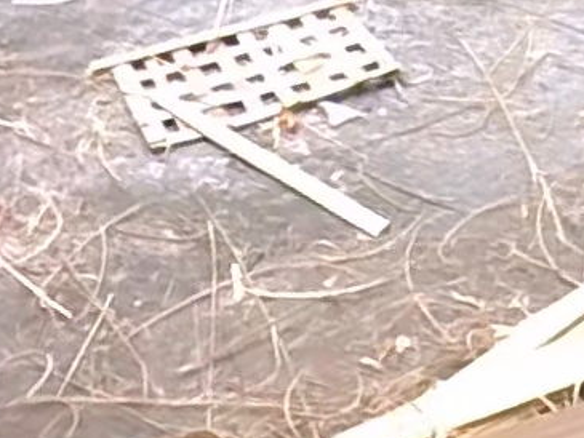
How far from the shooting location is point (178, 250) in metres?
1.090

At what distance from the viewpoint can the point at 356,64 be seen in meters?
1.312

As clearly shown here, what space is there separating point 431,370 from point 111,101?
0.604 meters

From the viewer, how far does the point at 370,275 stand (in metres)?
1.032

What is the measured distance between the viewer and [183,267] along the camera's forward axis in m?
1.068

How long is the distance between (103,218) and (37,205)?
82mm

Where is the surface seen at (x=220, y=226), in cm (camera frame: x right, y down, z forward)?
(-8.2, 0.8, 111.5)

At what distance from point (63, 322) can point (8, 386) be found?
93 mm

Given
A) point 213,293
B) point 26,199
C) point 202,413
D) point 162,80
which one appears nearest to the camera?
point 202,413

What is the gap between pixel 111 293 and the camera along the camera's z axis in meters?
1.043

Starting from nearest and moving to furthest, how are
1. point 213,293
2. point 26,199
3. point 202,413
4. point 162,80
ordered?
point 202,413, point 213,293, point 26,199, point 162,80

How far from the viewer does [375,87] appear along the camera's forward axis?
4.208ft

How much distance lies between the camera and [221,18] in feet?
4.614

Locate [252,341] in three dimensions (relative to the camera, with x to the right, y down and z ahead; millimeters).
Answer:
(-40, 123, 984)

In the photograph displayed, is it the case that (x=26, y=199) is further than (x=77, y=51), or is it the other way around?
(x=77, y=51)

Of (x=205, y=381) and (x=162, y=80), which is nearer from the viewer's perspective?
(x=205, y=381)

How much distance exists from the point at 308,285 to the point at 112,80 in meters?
0.464

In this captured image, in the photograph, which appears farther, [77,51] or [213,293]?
[77,51]

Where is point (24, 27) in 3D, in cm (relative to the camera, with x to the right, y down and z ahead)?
(-39.4, -28.3, 146.8)

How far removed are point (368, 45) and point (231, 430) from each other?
2.120ft

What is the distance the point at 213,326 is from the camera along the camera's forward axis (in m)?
1.001

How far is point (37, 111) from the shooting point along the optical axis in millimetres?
1297

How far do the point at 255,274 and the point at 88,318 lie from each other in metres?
0.179
